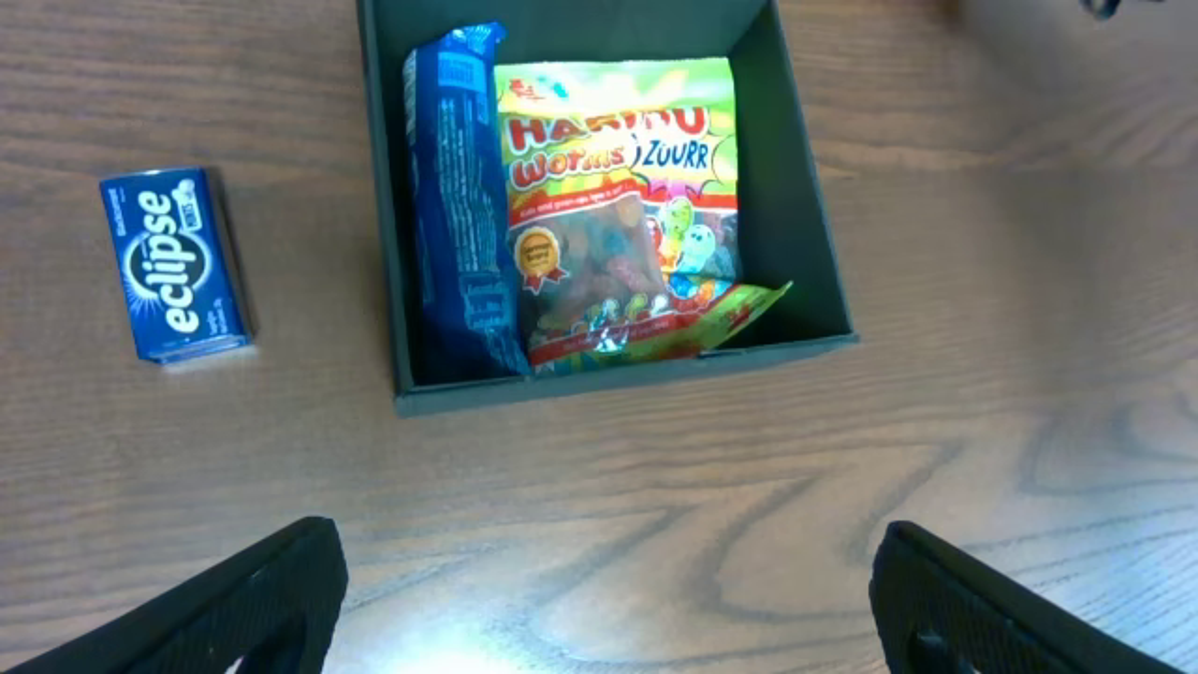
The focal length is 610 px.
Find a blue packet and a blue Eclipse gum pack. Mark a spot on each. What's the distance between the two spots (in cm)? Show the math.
Blue packet: at (459, 188), depth: about 27.0 cm
Blue Eclipse gum pack: at (176, 266), depth: about 24.9 cm
Offset in the image plane: about 11.8 cm
Depth offset = 27.0 - 24.9 = 2.1 cm
Total distance = sqrt(offset in the image plane^2 + depth offset^2) = sqrt(11.8^2 + 2.1^2) = 12.0 cm
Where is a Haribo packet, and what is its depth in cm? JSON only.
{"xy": [618, 206], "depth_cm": 31.5}
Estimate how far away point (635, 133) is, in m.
0.323
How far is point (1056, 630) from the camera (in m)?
0.061
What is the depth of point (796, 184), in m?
0.300
